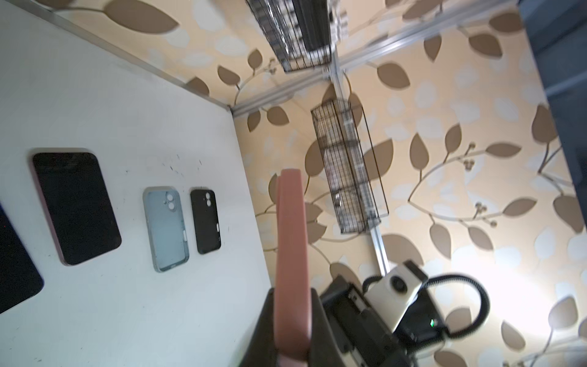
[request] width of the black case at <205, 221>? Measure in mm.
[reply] 68 millimetres
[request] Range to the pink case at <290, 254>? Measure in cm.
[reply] 6.9 centimetres
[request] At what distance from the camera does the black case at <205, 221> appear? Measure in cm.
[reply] 52.1 centimetres
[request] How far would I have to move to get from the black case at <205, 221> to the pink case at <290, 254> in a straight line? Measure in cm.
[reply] 50.7 centimetres
